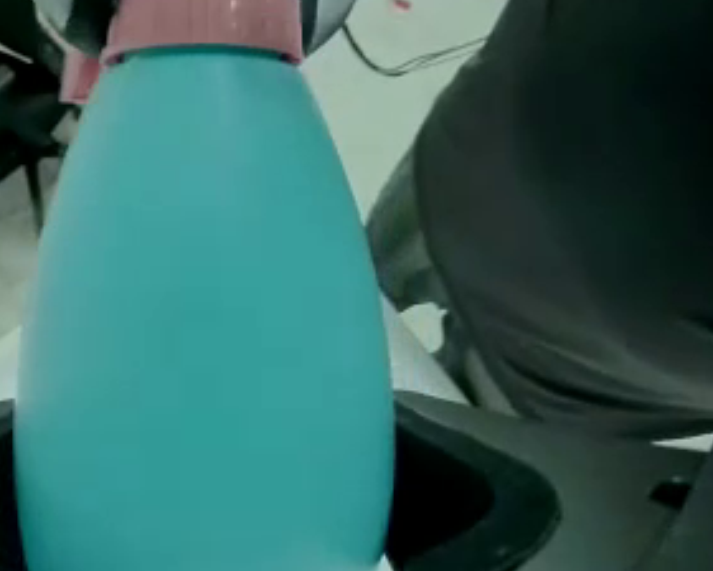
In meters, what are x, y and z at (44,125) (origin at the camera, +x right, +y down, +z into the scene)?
(-0.900, -0.467, 0.811)

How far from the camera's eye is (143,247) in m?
0.05

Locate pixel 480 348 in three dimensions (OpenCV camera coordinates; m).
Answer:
(0.114, 0.058, 0.378)

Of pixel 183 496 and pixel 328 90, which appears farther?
pixel 328 90

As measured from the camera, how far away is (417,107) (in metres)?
1.69

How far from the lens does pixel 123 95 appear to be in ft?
0.17

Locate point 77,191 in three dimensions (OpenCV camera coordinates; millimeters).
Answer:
(-49, -16, 55)

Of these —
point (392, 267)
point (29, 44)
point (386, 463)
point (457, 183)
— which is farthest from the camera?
point (29, 44)

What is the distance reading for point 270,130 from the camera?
0.06 m

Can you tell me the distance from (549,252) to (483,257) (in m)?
0.06

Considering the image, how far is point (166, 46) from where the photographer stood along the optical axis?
0.169 feet

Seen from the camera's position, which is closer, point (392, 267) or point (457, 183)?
point (457, 183)

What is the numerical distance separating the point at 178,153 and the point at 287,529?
0.208ft

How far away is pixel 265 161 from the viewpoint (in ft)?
0.20

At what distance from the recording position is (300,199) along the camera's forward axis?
6.4 cm

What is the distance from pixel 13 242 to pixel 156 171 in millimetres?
1615

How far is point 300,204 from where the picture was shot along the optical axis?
6.4cm

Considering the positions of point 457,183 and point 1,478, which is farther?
point 457,183

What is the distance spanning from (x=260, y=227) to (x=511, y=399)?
36.4 cm

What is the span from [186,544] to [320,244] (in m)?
0.05

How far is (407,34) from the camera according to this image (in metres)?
1.85

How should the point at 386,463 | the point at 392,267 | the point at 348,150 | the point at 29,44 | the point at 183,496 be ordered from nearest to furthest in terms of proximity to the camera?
the point at 183,496 → the point at 386,463 → the point at 392,267 → the point at 29,44 → the point at 348,150
